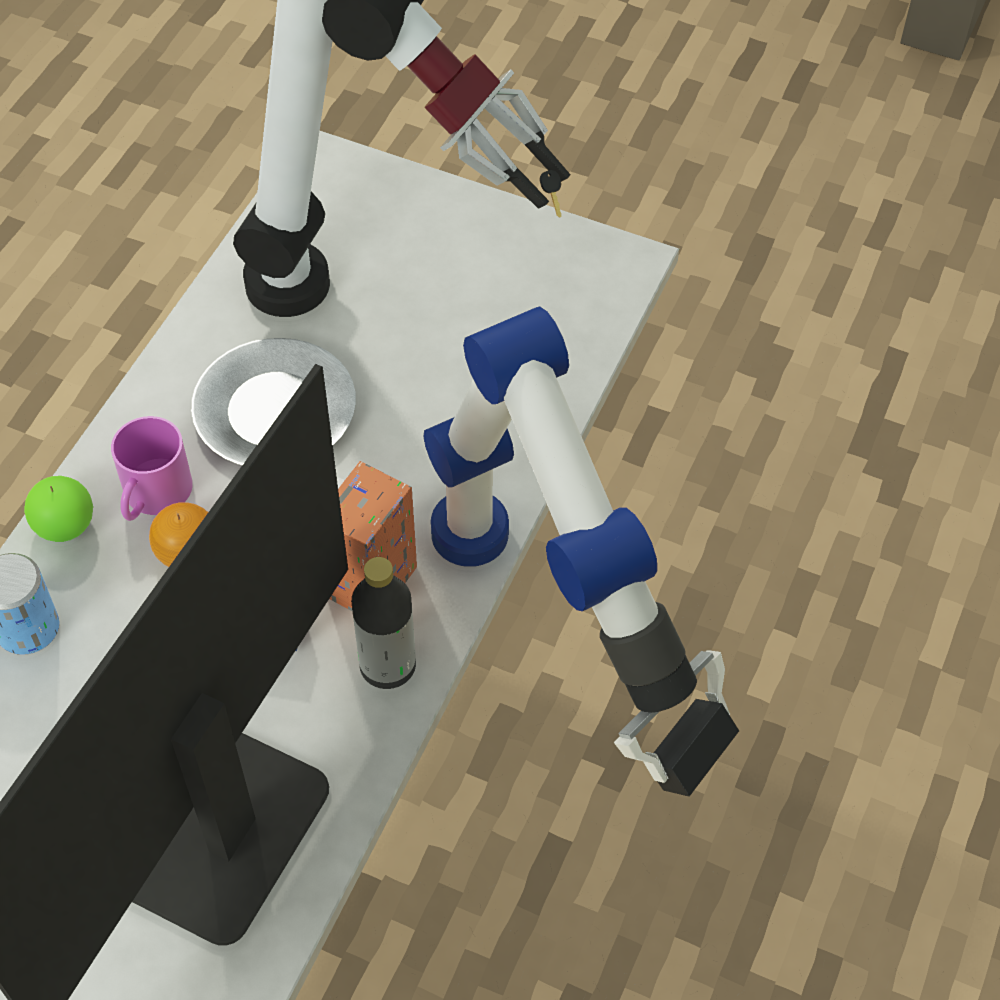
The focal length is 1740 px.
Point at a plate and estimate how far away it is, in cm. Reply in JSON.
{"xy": [262, 391], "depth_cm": 221.6}
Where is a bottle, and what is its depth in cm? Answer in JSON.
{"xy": [383, 626], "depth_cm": 186.5}
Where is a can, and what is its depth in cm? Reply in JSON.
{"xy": [25, 606], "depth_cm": 192.6}
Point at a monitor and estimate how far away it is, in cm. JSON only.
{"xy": [180, 732], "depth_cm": 164.0}
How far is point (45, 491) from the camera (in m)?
2.045
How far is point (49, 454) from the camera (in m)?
3.235
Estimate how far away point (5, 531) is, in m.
3.139
